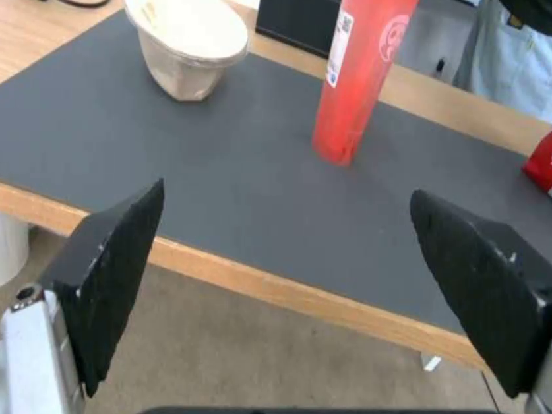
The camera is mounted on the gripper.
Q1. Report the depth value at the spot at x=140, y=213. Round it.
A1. Approximately 11 cm.

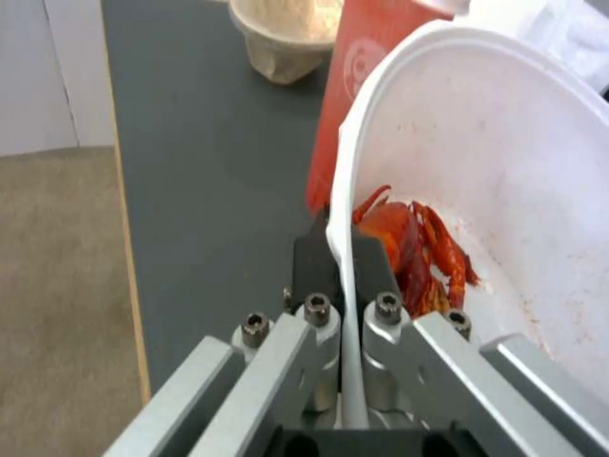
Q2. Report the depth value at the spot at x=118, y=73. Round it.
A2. Approximately 35 cm.

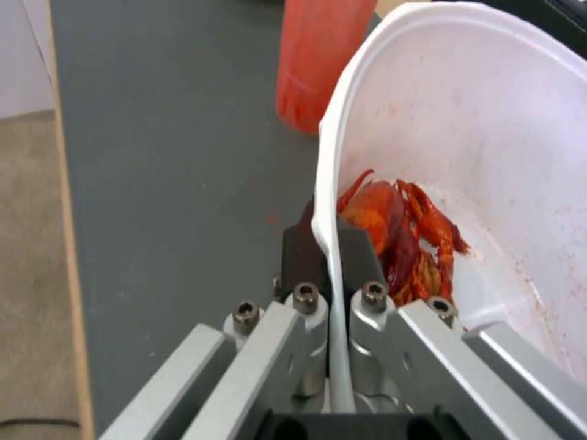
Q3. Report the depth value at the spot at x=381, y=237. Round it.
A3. Approximately 16 cm.

